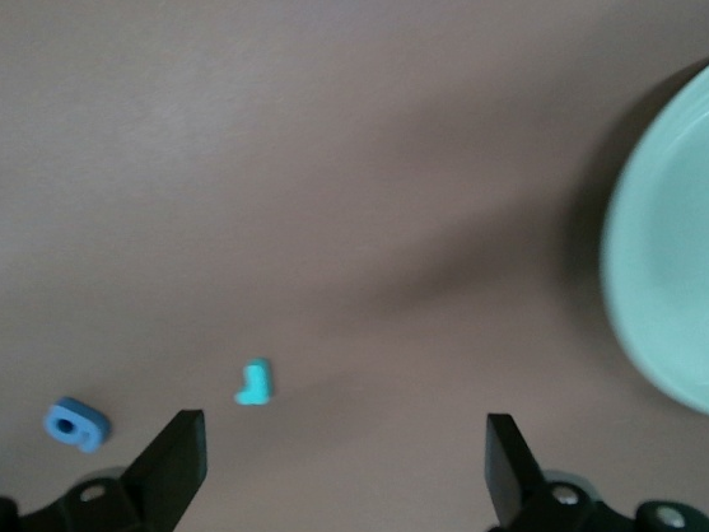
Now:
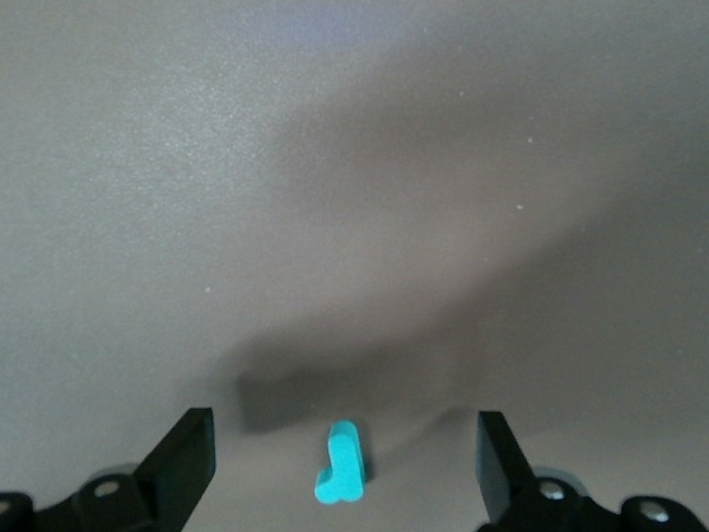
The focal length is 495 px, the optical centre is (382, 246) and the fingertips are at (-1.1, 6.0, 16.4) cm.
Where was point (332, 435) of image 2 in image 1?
[250, 366]
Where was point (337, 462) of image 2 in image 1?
[251, 382]
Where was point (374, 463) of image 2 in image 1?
[279, 384]
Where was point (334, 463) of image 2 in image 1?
[248, 382]
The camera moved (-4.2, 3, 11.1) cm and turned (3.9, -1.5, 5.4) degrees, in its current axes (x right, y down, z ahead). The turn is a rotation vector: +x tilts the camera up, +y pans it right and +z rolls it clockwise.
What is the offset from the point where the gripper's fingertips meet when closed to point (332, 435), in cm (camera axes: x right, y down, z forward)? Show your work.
Same point in image 1: (250, 366)
Lens distortion: small
Corrected for the turn = (250, 366) rotated by (-3.9, 1.5, -5.4) degrees = (275, 413)
Shift in x = 275 - 332 = -57 px
Pixels from centre = 275 - 382 = -107 px
Depth = (focal length * move right - pixels from centre * move ahead) / shift = (495 * (-4.2) - (-107) * 11.1) / (-57) = (-2079 - (-1187.7)) / (-57) = -891.3 / (-57) = 15.6 cm
Right of the camera = (x - centre x) * depth / focal length = (332 - 382) * 15.6 / 495 = -1.6 cm
Down from the camera = (y - centre y) * depth / focal length = (435 - 246) * 15.6 / 495 = 6.0 cm
From the fingertips = (right, down, depth) - fingertips = (-1.6, 6.0, 15.6) - (-1.1, 6.0, 16.4) = (-0.5, 0.0, -0.8) cm
Is that point where the fingertips would close? yes
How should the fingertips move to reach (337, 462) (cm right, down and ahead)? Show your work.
Same point in image 1: (251, 382)
Lens distortion: small
Corrected for the turn = (251, 382) rotated by (-3.9, 1.5, -5.4) degrees = (277, 429)
Shift in x = 277 - 337 = -60 px
Pixels from centre = 277 - 382 = -105 px
Depth = (focal length * move right - pixels from centre * move ahead) / shift = (495 * (-4.2) - (-105) * 11.1) / (-60) = (-2079 - (-1165.5)) / (-60) = -913.5 / (-60) = 15.2 cm
Right of the camera = (x - centre x) * depth / focal length = (337 - 382) * 15.2 / 495 = -1.4 cm
Down from the camera = (y - centre y) * depth / focal length = (462 - 246) * 15.2 / 495 = 6.6 cm
From the fingertips = (right, down, depth) - fingertips = (-1.4, 6.6, 15.2) - (-1.1, 6.0, 16.4) = (-0.3, 0.6, -1.2) cm
Is that point where the fingertips would close? yes
